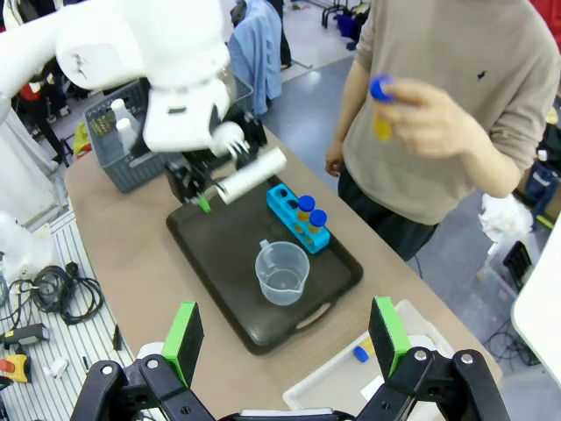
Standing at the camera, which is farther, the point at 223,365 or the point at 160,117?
the point at 223,365

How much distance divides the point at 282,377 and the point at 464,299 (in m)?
1.363

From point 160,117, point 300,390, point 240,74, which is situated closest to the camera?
point 160,117

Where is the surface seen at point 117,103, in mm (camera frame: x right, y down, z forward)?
(-460, -319, 778)

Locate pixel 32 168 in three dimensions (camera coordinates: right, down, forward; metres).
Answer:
(-1.658, -0.316, 1.651)

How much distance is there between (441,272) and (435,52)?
1423mm

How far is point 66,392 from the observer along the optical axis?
627 millimetres

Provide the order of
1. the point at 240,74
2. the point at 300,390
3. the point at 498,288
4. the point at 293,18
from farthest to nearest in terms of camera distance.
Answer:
the point at 293,18 > the point at 240,74 > the point at 498,288 > the point at 300,390

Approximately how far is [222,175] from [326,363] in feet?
1.712

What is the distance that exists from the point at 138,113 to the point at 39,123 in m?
1.503

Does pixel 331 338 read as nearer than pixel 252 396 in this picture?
No

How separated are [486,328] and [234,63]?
2.129m

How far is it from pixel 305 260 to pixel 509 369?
156.0 cm

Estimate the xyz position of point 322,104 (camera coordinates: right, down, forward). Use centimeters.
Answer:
(31.6, -85.6, 233.7)

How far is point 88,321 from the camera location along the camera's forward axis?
74.1 cm

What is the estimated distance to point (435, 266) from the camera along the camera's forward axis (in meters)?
1.598

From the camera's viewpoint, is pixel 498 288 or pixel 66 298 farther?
pixel 498 288

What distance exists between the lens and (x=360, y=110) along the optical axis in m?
0.752

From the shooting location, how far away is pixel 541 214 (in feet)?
5.396

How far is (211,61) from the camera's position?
0.272 metres

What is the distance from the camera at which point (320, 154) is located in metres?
2.064

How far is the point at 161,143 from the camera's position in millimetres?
276

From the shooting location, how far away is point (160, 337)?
60.2cm
